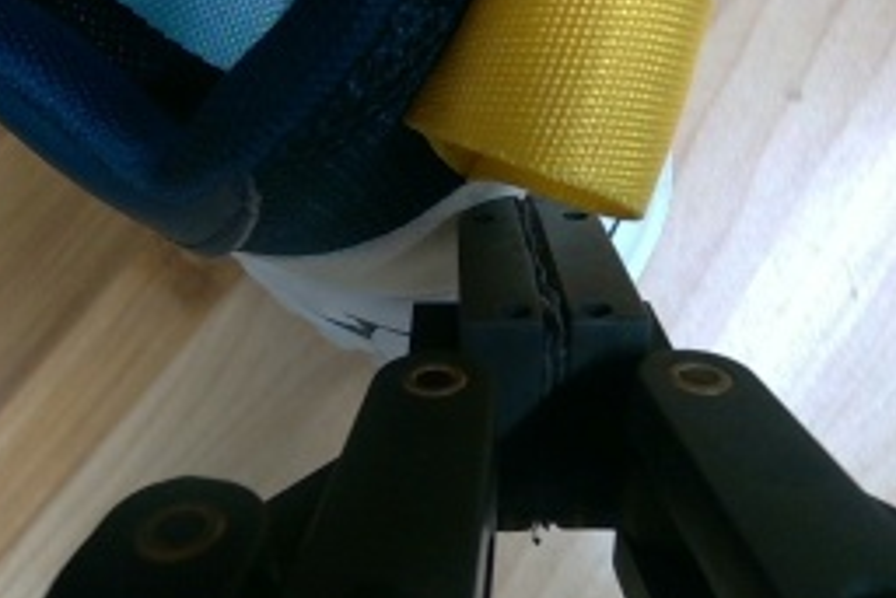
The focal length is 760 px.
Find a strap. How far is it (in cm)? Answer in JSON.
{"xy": [547, 103], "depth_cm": 10.2}
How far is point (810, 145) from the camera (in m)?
0.180
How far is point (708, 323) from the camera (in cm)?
17.9
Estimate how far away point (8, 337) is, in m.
0.178
